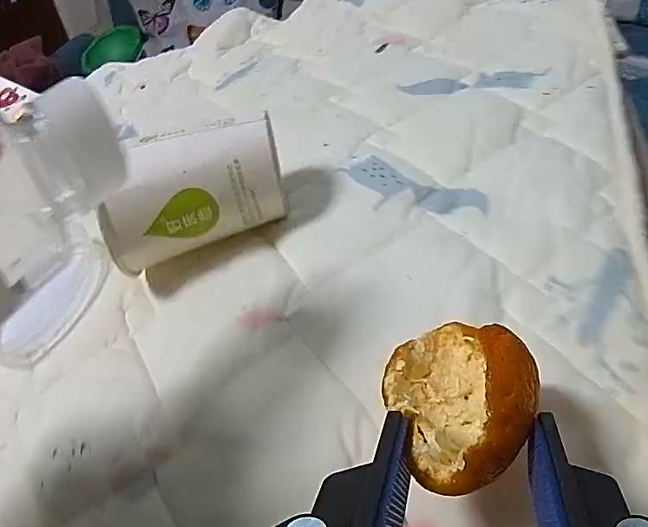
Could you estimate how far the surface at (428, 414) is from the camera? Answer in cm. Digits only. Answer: 11.2
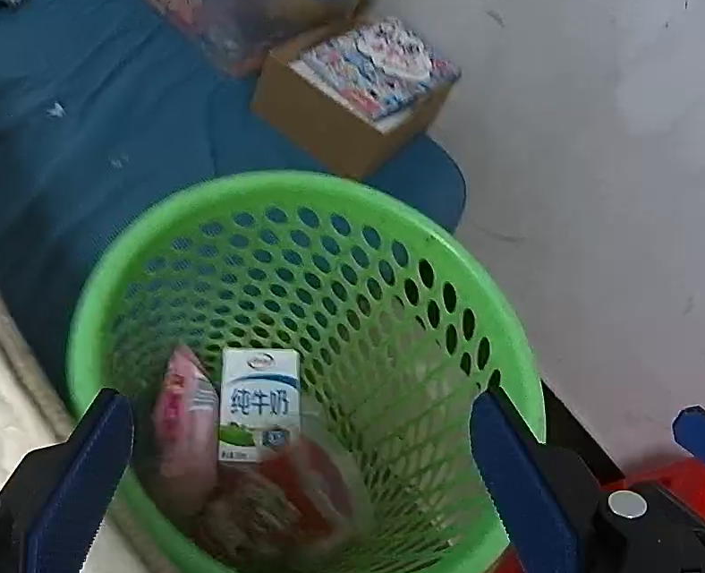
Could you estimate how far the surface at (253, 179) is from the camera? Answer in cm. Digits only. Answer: 33.6
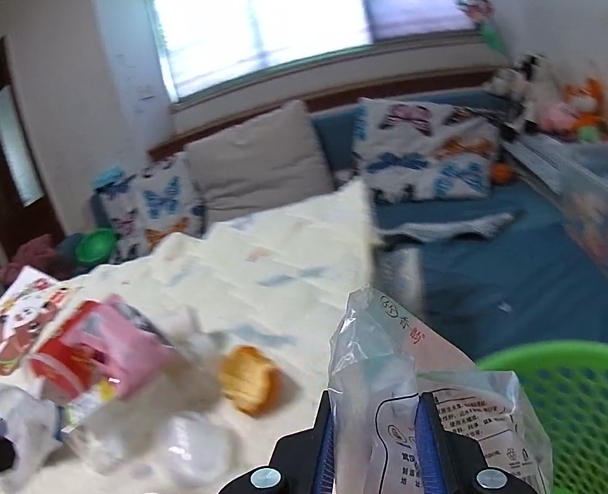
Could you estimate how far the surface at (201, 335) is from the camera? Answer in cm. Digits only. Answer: 33.8
